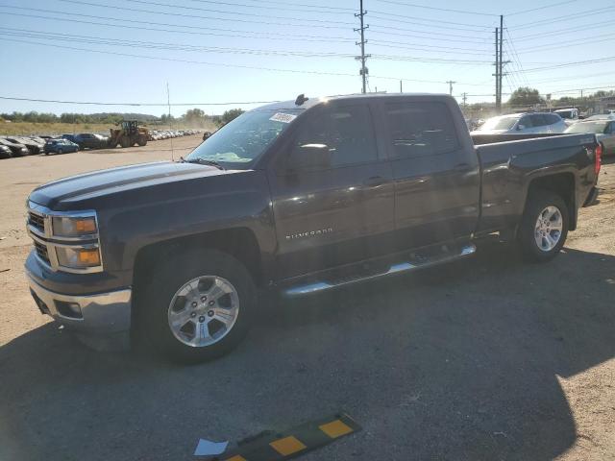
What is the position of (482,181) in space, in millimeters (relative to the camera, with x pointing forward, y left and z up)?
(5449, -1853, 523)

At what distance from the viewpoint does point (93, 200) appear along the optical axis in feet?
11.6

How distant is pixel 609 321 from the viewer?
4562mm

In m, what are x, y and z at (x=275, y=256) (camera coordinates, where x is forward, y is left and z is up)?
(4.18, 0.26, -0.21)

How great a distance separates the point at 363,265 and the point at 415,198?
32.9 inches

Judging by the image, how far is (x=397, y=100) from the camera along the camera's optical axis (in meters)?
5.05

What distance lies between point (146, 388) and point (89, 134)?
53217 millimetres

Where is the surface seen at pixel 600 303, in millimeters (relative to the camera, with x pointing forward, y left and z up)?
(4984, -2828, -701)

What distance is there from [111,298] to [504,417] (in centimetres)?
266

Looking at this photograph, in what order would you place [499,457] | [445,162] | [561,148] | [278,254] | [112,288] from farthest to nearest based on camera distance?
[561,148]
[445,162]
[278,254]
[112,288]
[499,457]

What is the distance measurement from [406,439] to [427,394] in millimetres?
546

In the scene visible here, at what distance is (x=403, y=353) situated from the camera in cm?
404

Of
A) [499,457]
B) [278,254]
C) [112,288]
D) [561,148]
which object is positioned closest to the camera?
[499,457]

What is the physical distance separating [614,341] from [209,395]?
323 centimetres

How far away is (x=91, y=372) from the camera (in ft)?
12.8

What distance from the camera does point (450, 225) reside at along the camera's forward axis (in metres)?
5.24

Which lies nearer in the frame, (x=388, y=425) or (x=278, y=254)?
(x=388, y=425)

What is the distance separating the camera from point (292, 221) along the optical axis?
4.20m

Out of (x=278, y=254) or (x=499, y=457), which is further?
(x=278, y=254)

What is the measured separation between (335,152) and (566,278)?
3124 mm

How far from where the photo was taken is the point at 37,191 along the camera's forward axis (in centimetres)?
411

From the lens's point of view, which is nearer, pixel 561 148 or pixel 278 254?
pixel 278 254

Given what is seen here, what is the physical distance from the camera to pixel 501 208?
5660mm
